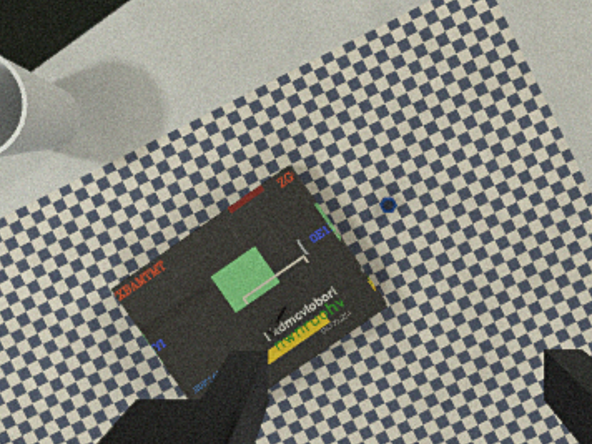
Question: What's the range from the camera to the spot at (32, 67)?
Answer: 35.5 inches.

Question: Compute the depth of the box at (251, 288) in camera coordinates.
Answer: 15.7 inches.

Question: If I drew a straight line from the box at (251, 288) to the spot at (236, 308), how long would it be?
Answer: 0.8 inches.

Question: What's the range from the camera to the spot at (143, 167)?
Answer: 16.5 inches.

